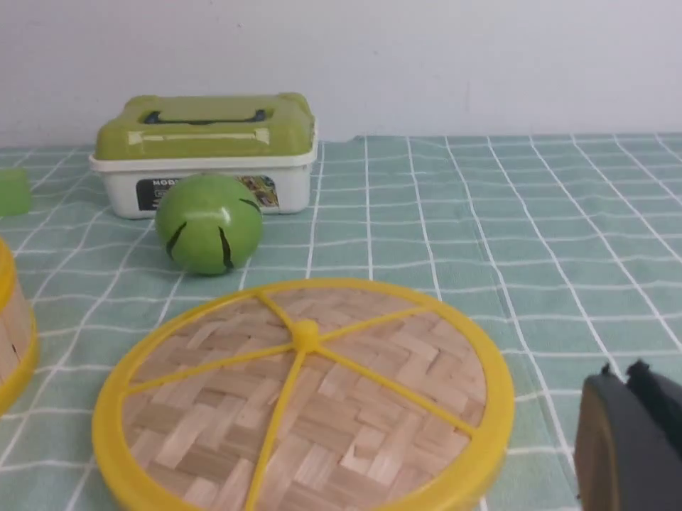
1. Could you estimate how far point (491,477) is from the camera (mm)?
About 301 mm
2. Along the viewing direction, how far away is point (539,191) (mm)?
About 624 mm
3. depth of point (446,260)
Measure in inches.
About 20.0 in
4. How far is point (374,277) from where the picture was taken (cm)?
About 49.2 cm
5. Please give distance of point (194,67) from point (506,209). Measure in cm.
About 41.8 cm
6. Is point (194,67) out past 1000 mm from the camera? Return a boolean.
False
